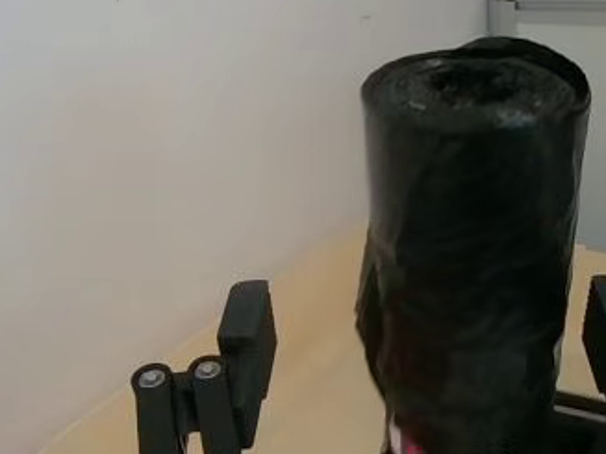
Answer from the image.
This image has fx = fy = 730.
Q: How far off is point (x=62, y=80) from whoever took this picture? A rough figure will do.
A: About 44 cm.
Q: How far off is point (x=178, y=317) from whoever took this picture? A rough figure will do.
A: About 53 cm.
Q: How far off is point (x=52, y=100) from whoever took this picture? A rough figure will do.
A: About 44 cm.
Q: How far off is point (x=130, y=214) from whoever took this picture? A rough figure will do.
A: About 49 cm.
